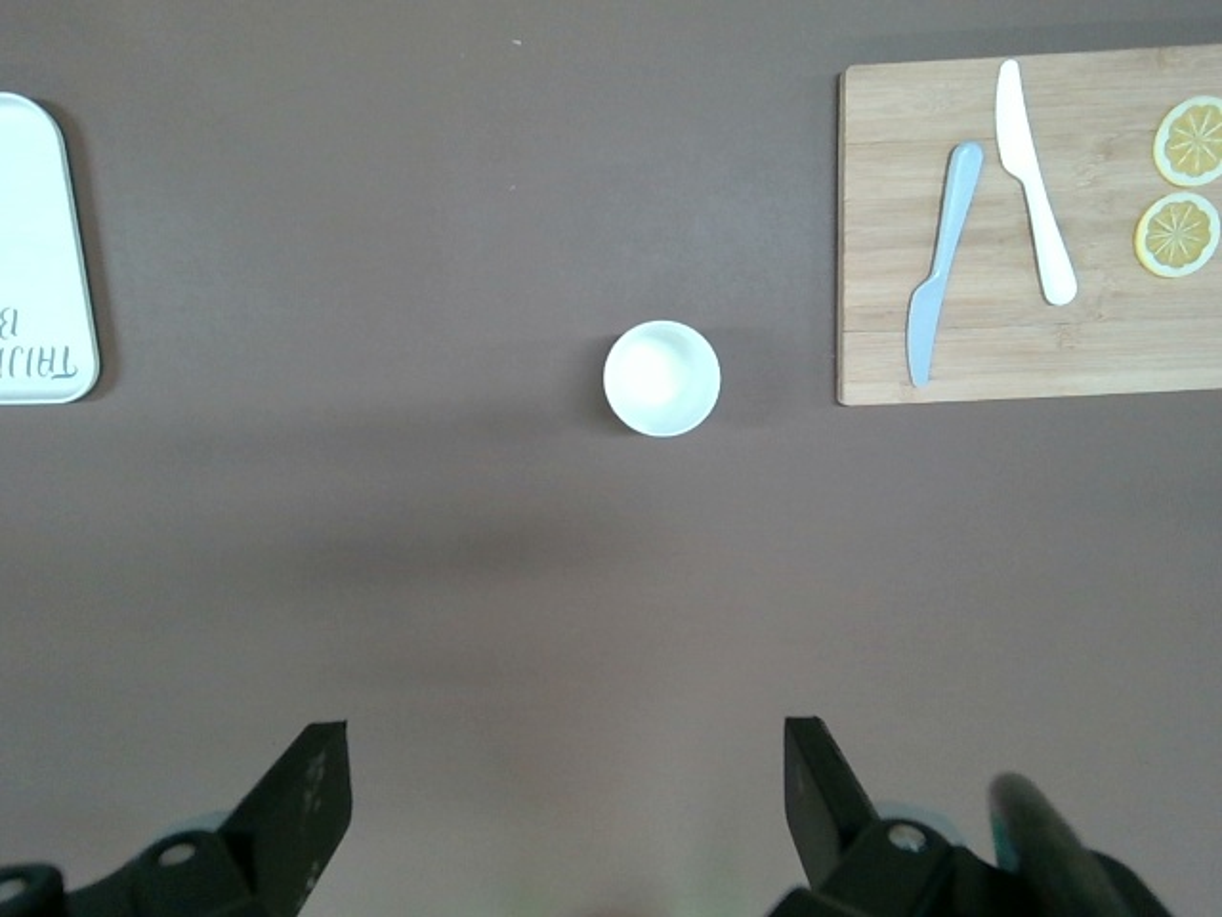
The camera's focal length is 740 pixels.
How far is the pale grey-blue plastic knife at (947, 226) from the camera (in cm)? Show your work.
Actual size ≈ 16.9 cm
Edges: (911, 374), (968, 142)
Size in pixels = √((968 - 911)² + (374 - 142)²) = 239 px
Distance = focal length × actual size / size in pixels = 740 × 16.9 / 239 = 52.3 cm
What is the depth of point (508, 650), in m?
0.611
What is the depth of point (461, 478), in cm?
58.3
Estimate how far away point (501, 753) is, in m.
0.629
